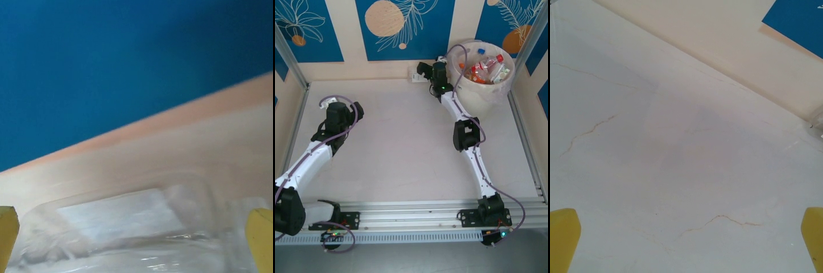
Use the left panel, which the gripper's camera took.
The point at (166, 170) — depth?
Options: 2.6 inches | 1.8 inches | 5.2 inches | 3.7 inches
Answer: 5.2 inches
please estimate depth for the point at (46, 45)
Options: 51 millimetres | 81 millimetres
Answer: 81 millimetres
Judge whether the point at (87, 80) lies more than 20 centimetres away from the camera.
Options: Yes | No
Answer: No
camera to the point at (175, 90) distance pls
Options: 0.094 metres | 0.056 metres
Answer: 0.094 metres
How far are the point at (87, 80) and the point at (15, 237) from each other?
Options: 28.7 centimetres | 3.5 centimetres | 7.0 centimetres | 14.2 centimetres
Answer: 7.0 centimetres
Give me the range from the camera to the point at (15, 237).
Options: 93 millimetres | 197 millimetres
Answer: 93 millimetres
